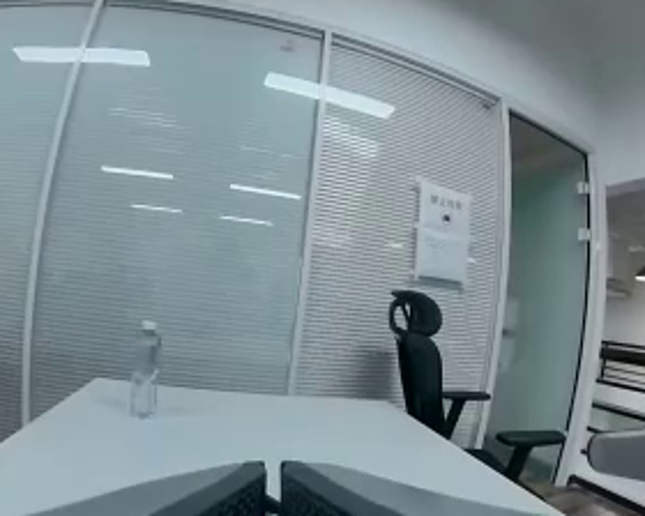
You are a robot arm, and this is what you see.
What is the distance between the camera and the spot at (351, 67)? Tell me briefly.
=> Looks like 160 centimetres.
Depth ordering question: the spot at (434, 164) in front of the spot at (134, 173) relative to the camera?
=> no
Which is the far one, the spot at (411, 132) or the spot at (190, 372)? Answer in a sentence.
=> The spot at (411, 132) lies farther out.
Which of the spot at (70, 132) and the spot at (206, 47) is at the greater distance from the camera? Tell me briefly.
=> The spot at (206, 47), by depth.
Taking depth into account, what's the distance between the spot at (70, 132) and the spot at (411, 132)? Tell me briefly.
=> roughly 152 centimetres
